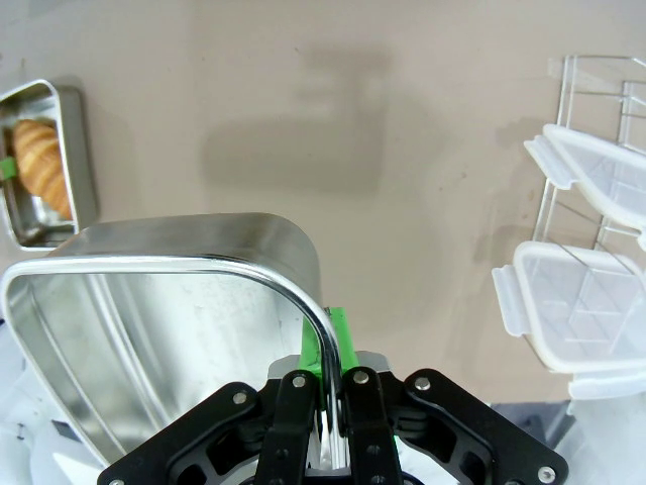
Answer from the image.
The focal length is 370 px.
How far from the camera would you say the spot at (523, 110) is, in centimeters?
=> Around 30.0 cm.
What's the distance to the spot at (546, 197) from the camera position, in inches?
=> 13.0 in from the camera.
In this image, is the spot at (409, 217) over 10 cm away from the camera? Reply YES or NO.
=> YES
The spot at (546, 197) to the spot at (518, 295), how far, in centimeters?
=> It's about 13.1 cm.
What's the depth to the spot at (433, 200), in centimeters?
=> Looks like 34.3 cm.
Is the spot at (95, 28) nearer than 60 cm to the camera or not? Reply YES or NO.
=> YES
